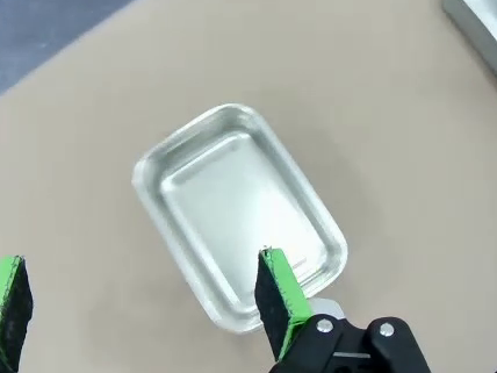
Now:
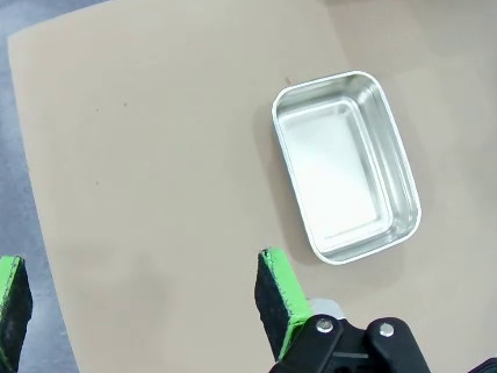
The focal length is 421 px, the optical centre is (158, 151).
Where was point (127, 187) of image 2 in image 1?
[43, 287]
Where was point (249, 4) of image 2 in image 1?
[113, 64]
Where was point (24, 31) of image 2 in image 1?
out of view
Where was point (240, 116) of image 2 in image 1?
[129, 188]
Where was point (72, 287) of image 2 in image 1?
out of view
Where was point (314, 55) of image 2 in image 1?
[191, 94]
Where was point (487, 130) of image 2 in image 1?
[426, 101]
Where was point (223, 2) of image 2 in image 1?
[88, 73]
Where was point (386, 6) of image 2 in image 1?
[262, 6]
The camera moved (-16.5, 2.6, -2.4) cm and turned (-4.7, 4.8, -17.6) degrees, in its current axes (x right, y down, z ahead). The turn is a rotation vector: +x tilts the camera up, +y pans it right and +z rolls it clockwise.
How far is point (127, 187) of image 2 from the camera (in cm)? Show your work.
Match in image 1: (43, 287)
Lens distortion: too large to triangulate
Depth by eye ≈ 46.4 cm
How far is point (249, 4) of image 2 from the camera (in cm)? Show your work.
Match in image 1: (113, 64)
Lens distortion: too large to triangulate
Depth by eye ≈ 49.3 cm
